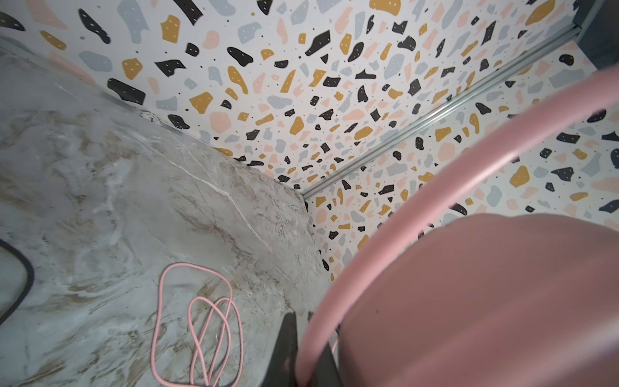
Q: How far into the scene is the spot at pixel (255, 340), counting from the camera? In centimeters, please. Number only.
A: 41.8
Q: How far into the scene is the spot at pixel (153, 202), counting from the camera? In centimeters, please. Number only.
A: 36.7
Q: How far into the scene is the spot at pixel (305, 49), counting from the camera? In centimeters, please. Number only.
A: 45.1
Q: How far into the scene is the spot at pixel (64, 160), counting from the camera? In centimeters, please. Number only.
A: 28.9
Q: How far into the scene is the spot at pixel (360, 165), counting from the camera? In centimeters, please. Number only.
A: 87.1
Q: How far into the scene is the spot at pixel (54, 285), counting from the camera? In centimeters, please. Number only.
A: 23.5
